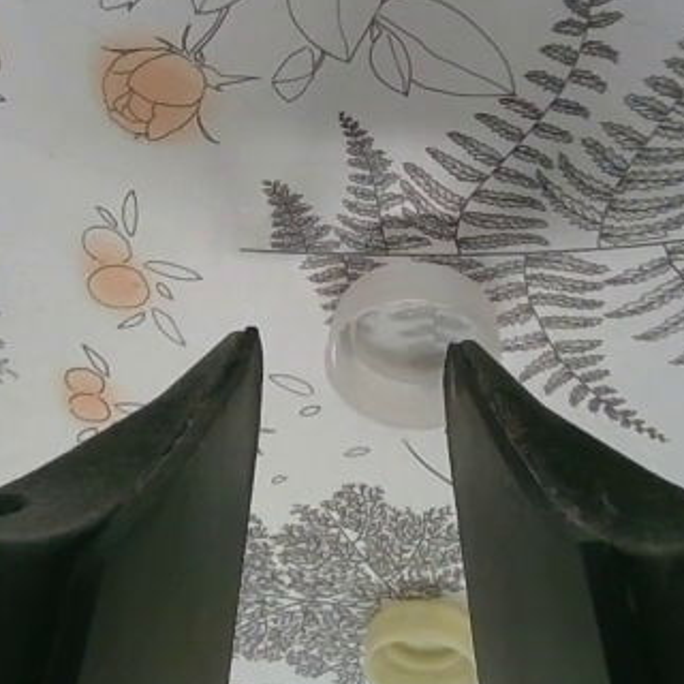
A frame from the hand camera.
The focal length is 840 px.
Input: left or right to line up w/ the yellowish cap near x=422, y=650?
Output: Right
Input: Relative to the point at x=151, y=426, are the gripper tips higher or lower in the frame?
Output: Higher
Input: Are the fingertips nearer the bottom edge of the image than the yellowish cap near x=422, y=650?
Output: No
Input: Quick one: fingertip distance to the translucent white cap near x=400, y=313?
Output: 1.9 centimeters
